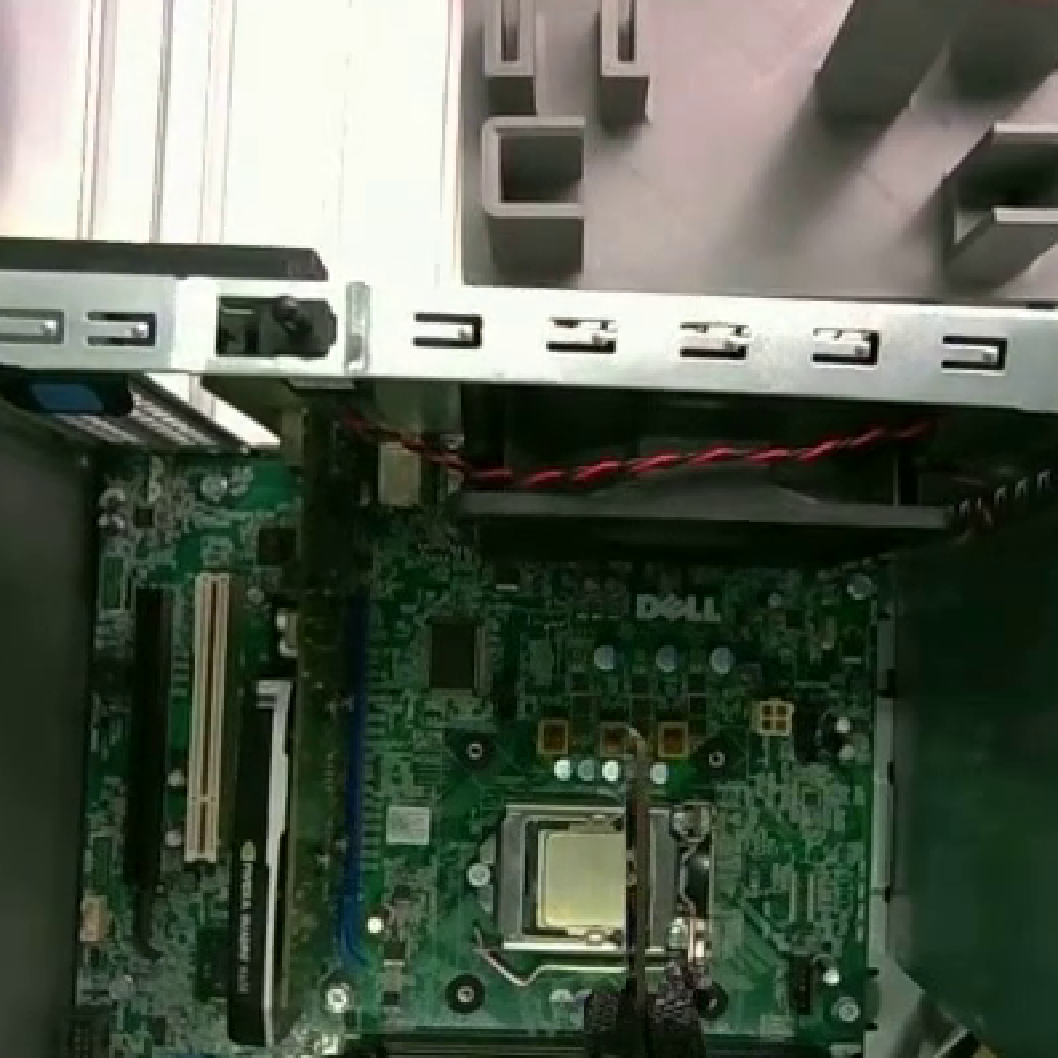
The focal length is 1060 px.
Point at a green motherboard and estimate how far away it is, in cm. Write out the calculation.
Pixel: (446, 710)
Opposite edges: (86, 820), (869, 835)
Apparent span = √((869 - 86)² + (835 - 820)²) = 783 px
Real span ≈ 24.2 cm
Distance = focal length · real span / apparent span = 1060 · 24.2 / 783 = 32.8 cm
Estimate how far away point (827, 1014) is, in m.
0.33
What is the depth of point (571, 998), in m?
0.32
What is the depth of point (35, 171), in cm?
34.4
